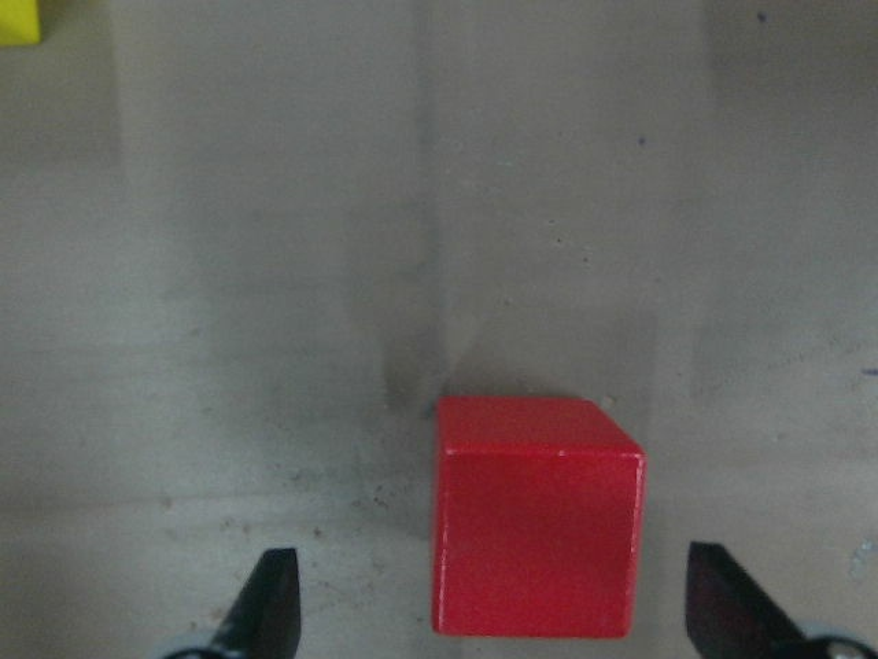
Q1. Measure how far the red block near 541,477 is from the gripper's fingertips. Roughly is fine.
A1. 3 centimeters

